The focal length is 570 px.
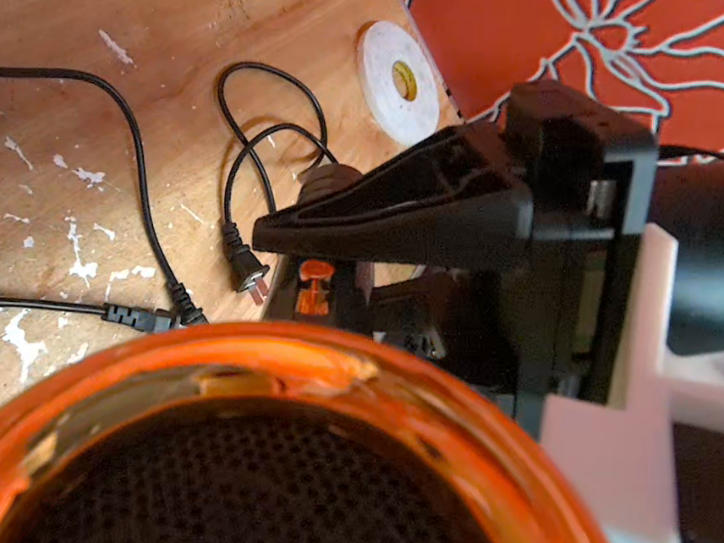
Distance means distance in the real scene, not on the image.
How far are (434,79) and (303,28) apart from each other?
21.6 centimetres

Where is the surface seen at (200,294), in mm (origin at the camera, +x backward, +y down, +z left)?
(-372, 14, 110)

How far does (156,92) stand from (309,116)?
0.15 m

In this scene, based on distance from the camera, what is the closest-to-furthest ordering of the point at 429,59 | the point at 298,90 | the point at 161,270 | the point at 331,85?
the point at 161,270
the point at 298,90
the point at 331,85
the point at 429,59

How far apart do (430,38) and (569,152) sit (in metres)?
0.63

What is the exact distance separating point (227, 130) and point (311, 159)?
8.9cm

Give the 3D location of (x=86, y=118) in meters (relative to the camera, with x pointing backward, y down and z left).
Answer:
(-0.325, -0.089, 0.172)

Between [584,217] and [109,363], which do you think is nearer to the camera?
[109,363]

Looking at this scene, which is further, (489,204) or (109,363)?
(489,204)

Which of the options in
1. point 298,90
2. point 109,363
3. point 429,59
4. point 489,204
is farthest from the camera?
point 429,59

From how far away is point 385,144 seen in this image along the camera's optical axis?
571mm

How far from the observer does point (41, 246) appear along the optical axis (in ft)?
0.96

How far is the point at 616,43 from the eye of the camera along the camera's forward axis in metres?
0.68

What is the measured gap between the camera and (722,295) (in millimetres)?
188

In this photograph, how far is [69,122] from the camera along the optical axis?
316 mm

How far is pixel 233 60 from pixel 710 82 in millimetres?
515

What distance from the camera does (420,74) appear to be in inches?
24.92

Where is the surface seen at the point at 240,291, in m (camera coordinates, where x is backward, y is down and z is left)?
(-0.399, 0.013, 0.088)

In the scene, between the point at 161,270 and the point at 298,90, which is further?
the point at 298,90

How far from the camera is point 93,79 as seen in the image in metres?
0.33

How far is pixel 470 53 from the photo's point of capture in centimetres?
74.8

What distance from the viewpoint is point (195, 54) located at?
0.40 metres

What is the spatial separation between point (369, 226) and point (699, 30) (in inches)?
24.10
